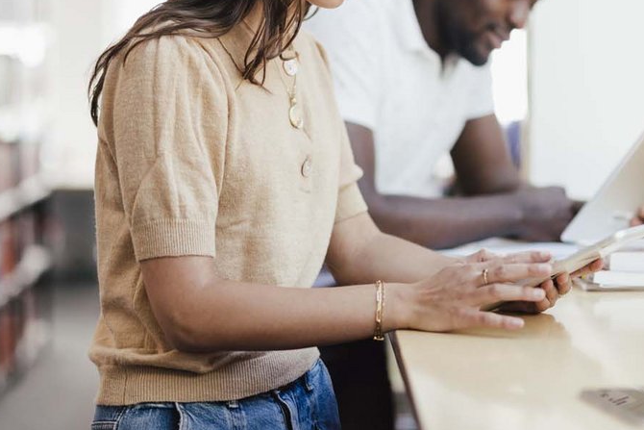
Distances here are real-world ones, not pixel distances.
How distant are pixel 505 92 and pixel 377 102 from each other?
799 centimetres

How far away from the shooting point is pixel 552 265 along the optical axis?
4.96ft

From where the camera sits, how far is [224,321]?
1.30 metres

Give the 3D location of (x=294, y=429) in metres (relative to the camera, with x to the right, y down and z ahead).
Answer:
(-0.03, 0.22, 1.47)

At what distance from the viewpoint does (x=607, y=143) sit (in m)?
2.74

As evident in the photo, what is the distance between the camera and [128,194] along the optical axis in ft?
4.29

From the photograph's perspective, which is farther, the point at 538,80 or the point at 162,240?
the point at 538,80

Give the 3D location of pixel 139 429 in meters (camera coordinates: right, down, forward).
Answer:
(-0.18, 0.21, 1.37)

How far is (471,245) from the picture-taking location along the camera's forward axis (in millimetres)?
2198

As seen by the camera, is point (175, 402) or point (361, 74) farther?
point (361, 74)

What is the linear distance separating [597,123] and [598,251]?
123 centimetres

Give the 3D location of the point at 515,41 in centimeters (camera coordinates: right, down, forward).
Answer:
(126, -112, 894)

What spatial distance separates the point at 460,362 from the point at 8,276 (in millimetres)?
4334

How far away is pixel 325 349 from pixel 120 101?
85cm

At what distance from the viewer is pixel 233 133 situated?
4.46ft

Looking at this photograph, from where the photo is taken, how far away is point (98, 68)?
1.39 meters

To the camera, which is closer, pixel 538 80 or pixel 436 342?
pixel 436 342

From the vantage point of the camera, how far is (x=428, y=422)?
1.15m

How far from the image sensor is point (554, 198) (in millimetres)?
2271

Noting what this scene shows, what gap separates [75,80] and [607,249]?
8.21m

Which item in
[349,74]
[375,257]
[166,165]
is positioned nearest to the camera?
[166,165]

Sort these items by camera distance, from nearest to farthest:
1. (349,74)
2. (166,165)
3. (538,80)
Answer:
(166,165)
(349,74)
(538,80)

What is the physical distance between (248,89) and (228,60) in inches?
1.4
